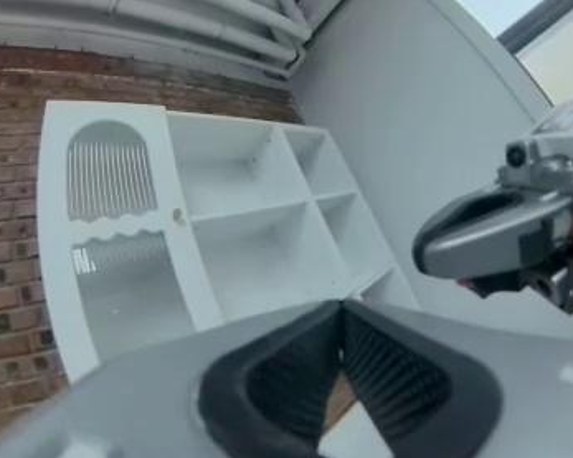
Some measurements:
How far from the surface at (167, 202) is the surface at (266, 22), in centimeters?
Best guess: 105.4 cm.
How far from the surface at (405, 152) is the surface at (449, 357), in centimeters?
Best guess: 121.3 cm.
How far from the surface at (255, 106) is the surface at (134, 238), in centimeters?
Best guess: 111.7 cm.
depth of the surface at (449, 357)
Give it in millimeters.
Approximately 63 mm.
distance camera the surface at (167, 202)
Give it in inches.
Depth: 21.5 in.
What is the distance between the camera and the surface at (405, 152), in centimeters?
107.8 cm.
